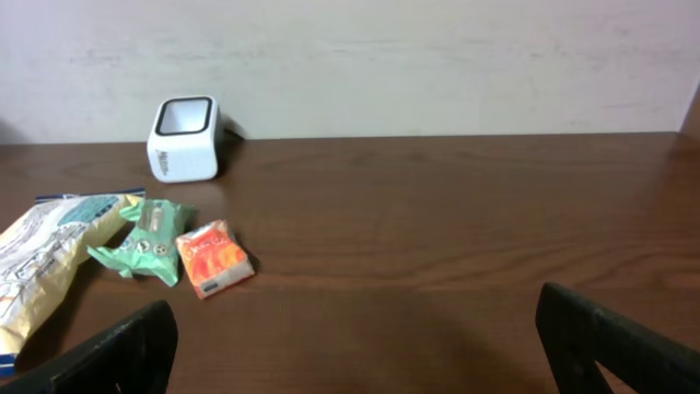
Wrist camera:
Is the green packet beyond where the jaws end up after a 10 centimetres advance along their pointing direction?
Yes.
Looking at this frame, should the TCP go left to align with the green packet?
Yes.
